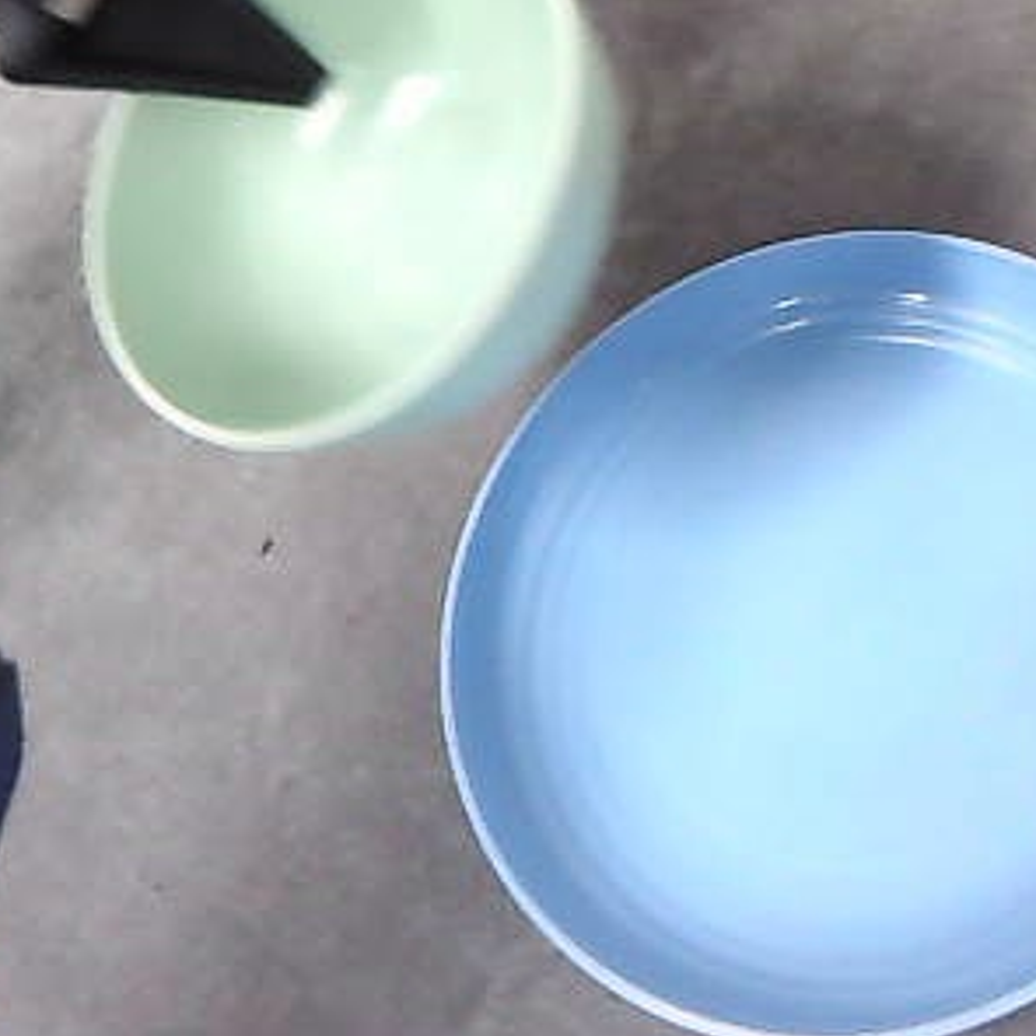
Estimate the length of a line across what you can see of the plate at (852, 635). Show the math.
True size: about 19.5 cm
Edge pixels: (712, 1034), (988, 245)
Apparent size = sqrt((988 - 712)^2 + (1034 - 245)^2) = 836 px
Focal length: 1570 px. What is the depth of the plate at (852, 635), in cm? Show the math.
Depth = focal length * true size / apparent size = 1570 * 19.5 / 836 = 36.6 cm
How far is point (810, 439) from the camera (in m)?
0.41
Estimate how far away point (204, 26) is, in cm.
38.5
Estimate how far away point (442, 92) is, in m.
0.41
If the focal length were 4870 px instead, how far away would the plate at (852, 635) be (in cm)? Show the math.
Depth = focal length * true size / apparent size = 4870 * 19.5 / 836 = 113.6 cm
